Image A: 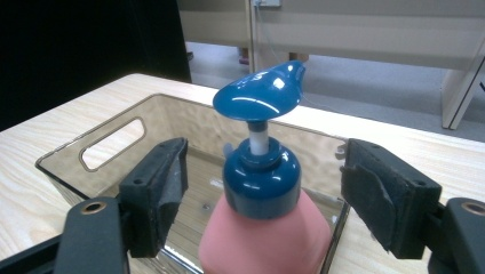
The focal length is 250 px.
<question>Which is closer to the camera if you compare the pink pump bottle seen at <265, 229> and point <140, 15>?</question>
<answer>pink pump bottle seen at <265, 229></answer>
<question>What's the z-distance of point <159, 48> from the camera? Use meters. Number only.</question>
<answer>1.4</answer>
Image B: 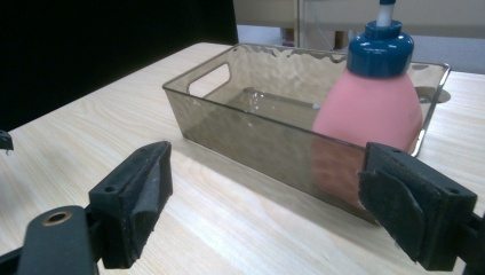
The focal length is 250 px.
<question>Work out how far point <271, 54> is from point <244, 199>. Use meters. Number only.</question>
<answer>0.2</answer>
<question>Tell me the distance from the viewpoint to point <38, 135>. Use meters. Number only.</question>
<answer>0.4</answer>
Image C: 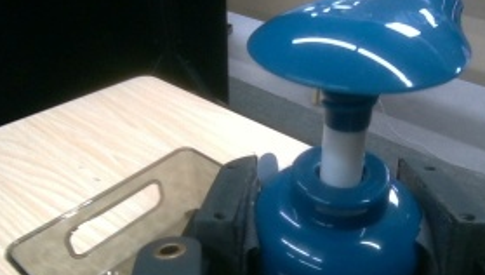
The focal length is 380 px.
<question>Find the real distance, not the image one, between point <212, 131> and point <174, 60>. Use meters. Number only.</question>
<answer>1.1</answer>
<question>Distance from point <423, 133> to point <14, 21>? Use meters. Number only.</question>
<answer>1.6</answer>
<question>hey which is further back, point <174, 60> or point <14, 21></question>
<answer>point <174, 60></answer>
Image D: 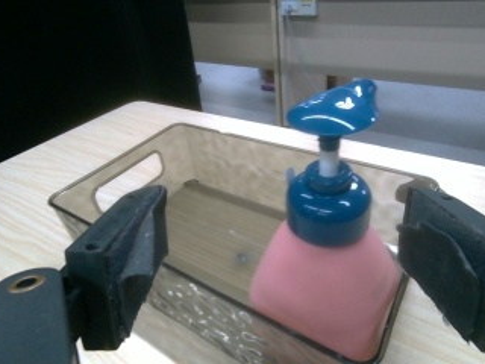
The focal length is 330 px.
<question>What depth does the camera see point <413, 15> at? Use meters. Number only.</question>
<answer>1.3</answer>
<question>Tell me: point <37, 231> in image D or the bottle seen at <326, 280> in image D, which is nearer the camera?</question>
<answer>bottle seen at <326, 280> in image D</answer>
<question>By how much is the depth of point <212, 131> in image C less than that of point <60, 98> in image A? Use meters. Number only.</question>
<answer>0.5</answer>
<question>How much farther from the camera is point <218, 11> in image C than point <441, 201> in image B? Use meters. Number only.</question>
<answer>1.3</answer>
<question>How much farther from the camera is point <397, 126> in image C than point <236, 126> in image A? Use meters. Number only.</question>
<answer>1.5</answer>
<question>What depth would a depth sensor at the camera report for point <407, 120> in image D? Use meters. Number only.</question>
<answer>1.9</answer>
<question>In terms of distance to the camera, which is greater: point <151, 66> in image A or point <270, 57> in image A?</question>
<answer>point <270, 57> in image A</answer>
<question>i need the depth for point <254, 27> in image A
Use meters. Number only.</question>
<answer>1.6</answer>
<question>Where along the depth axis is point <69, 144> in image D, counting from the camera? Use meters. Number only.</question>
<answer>0.5</answer>
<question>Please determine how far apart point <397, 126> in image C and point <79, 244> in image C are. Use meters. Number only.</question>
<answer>1.7</answer>
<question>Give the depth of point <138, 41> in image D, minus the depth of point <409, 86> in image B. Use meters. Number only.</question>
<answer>1.1</answer>
